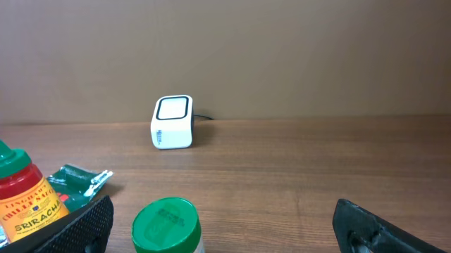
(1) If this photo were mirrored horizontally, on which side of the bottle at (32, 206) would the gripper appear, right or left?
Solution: left
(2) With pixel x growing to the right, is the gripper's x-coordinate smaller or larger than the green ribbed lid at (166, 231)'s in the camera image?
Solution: larger
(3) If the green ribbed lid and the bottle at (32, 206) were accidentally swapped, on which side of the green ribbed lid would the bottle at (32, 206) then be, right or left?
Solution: right
